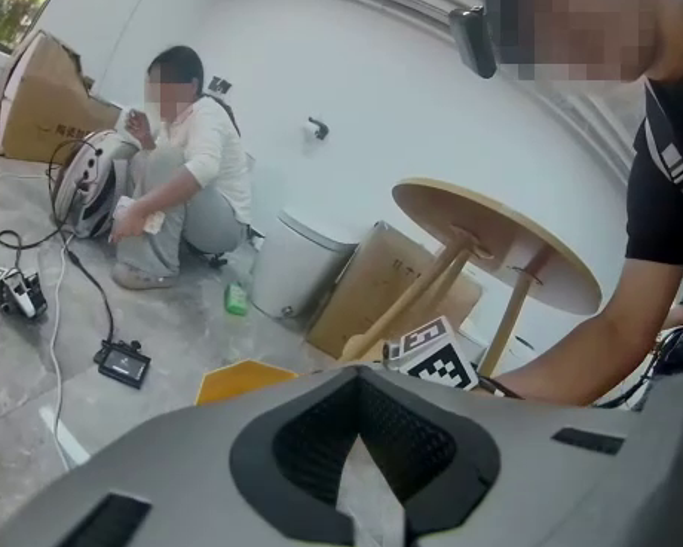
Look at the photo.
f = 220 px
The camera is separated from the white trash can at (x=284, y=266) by 93.5 centimetres.
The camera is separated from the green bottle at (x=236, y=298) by 93.2 centimetres.
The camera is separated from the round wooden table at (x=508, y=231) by 29.5 centimetres.
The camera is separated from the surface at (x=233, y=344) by 75.5 centimetres.
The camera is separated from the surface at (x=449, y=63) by 130.0 centimetres.
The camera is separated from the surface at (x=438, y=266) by 48.1 centimetres.
